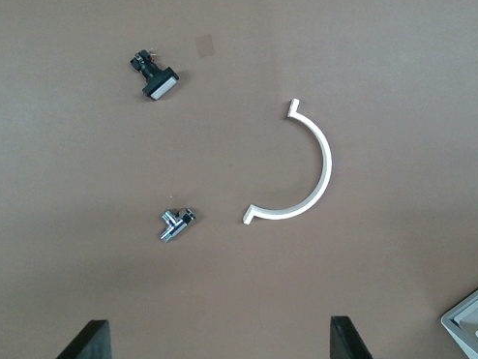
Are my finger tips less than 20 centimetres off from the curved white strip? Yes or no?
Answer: no
